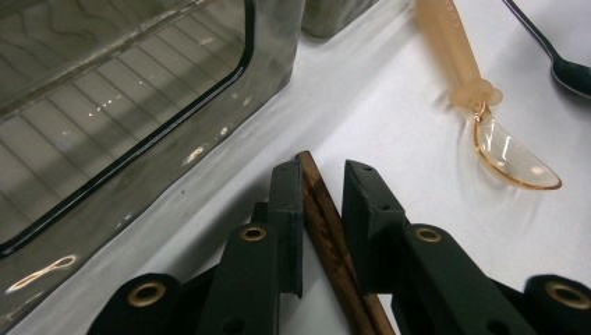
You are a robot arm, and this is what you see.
[request] Now find how far the surface at column 180, row 161 is from the brown chopstick located at column 328, row 231.
[reply] 0.054m
[request] Please tell me whether the surface at column 20, row 296 or the surface at column 88, row 162 is farther from the camera.
[reply] the surface at column 88, row 162
[request] How far from the camera would you say the brown chopstick located at column 328, row 231 is?
[reply] 0.094m
